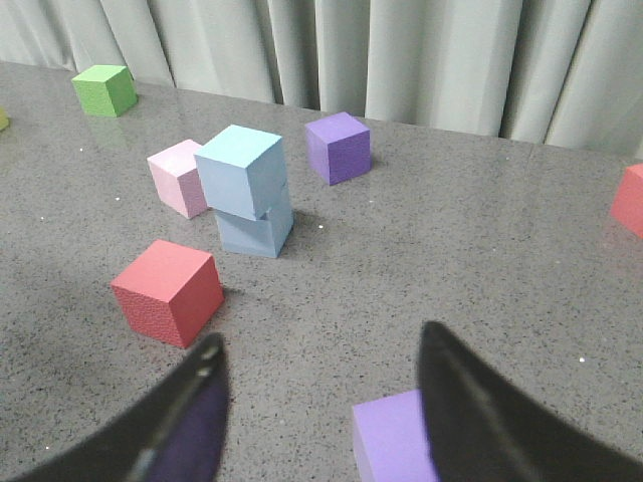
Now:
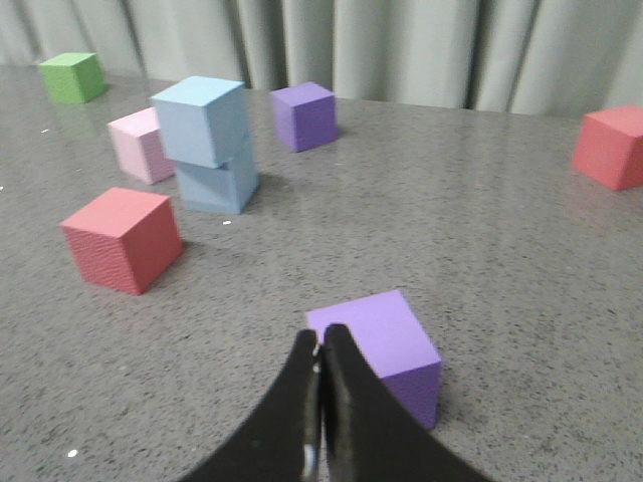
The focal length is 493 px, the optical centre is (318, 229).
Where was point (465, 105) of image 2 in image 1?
[500, 132]
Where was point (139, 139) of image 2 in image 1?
[178, 178]
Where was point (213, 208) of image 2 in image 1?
[251, 251]
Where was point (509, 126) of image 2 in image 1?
[547, 161]
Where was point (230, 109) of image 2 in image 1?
[272, 163]
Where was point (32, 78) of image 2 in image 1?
[64, 83]
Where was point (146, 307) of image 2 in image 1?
hidden
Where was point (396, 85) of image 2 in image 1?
[430, 108]
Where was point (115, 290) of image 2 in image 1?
[161, 342]
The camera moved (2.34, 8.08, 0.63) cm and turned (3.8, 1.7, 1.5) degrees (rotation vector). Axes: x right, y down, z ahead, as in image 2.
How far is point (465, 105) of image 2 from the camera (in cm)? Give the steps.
Match in image 1: (500, 132)
Lens distortion: small
Corrected for the turn = (500, 132) rotated by (-3.8, -1.7, -1.5) degrees = (480, 162)
Shift in y = 162 - 105 = 57 px
Pixels from centre = 162 - 229 = -67 px
Depth = (focal length * move down - pixels from centre * move ahead) / shift = (493 * 8.08 - (-67) * 0.63) / 57 = (3983.44 - (-42.21)) / 57 = 4025.65 / 57 = 70.6 cm
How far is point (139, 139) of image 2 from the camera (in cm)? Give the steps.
Match in image 1: (178, 178)
Lens distortion: small
Corrected for the turn = (178, 178) rotated by (-3.8, -1.7, -1.5) degrees = (162, 214)
Shift in y = 214 - 139 = 75 px
Pixels from centre = 214 - 229 = -15 px
Depth = (focal length * move down - pixels from centre * move ahead) / shift = (493 * 8.08 - (-15) * 0.63) / 75 = (3983.44 - (-9.45)) / 75 = 3992.89 / 75 = 53.2 cm
